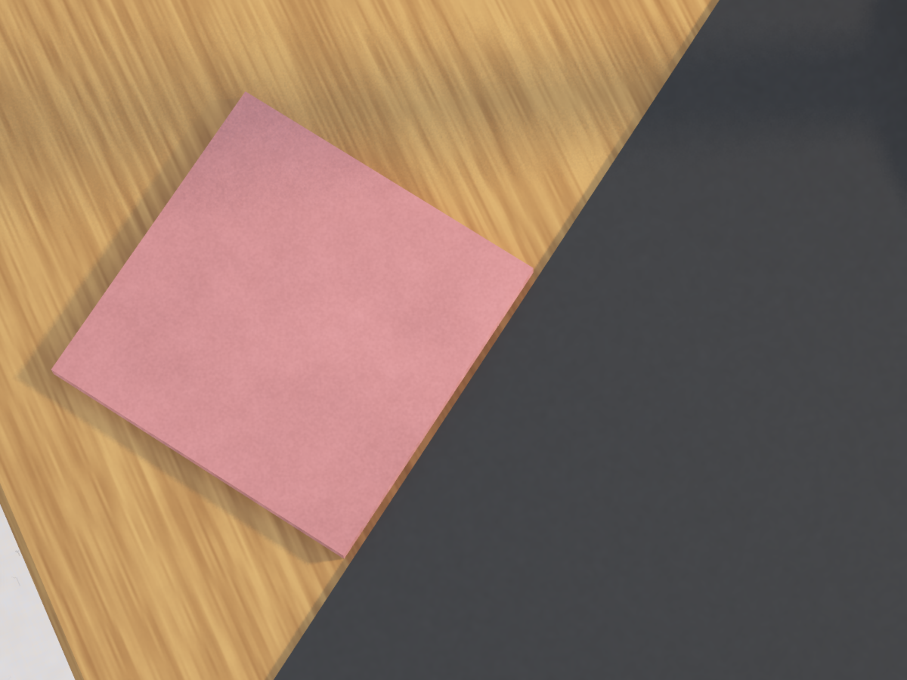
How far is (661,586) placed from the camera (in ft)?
2.167

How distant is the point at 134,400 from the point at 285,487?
4.0 cm

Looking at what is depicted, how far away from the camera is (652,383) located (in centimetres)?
67.3

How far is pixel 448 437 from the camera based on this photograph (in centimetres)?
67.0

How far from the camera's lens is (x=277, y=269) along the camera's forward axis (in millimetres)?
677

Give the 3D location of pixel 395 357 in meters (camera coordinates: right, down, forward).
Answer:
(-0.013, 0.004, 0.671)

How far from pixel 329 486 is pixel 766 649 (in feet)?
0.344

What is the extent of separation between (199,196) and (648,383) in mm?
113

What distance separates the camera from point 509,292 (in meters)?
0.675

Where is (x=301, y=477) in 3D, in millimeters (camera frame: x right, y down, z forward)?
(-34, 31, 664)

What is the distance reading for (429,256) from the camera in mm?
677

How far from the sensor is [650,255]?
680mm

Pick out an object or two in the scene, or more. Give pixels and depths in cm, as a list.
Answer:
- tile [293, 323]: 67.3 cm

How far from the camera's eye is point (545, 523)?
26.16 inches

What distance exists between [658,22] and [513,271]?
7.2cm
